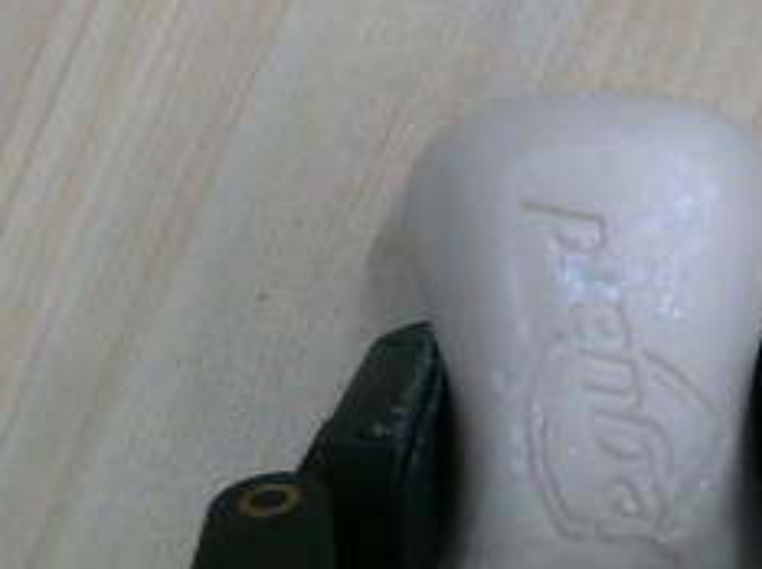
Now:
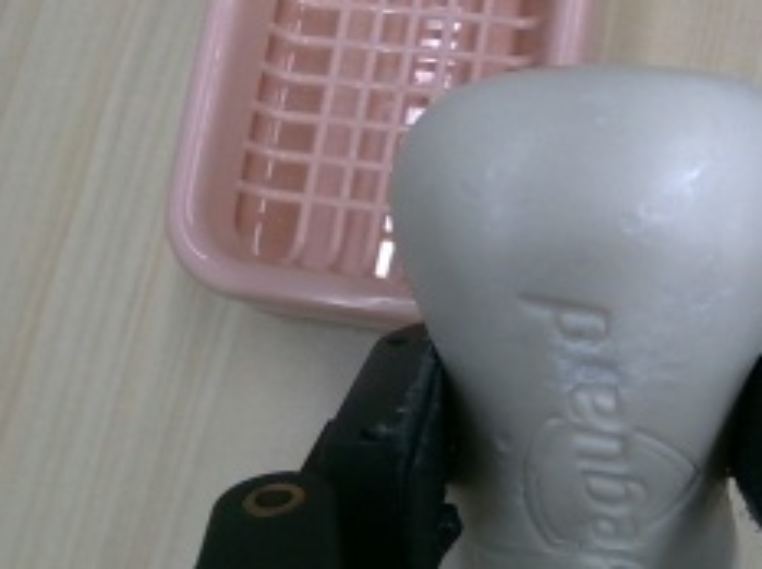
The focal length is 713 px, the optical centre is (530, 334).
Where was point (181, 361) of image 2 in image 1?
out of view
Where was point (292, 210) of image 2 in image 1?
out of view
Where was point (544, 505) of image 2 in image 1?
moved
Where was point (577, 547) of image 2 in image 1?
moved
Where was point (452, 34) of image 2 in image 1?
out of view
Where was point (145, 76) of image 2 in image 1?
out of view
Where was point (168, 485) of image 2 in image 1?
out of view
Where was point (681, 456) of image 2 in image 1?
moved
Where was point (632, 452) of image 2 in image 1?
moved
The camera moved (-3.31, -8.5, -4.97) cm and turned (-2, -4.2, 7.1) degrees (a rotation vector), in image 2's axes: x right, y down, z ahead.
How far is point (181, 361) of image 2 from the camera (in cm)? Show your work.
Same point in image 1: out of view, so can't triangulate
Depth ≈ 18.4 cm
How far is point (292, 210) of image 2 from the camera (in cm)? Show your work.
Same point in image 1: out of view, so can't triangulate
Depth ≈ 17.0 cm
